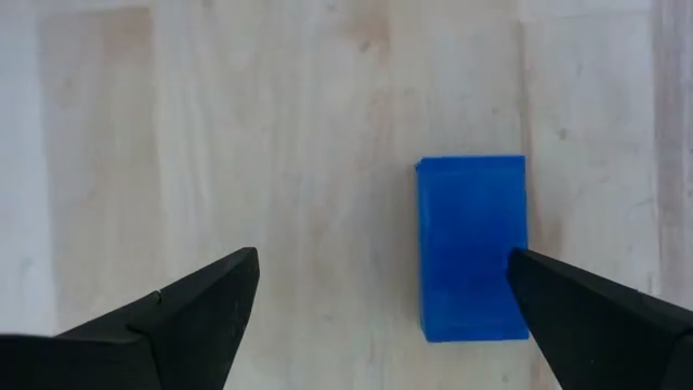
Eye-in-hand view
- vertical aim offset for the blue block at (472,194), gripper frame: up by 2.1 cm
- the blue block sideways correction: right by 2.7 cm
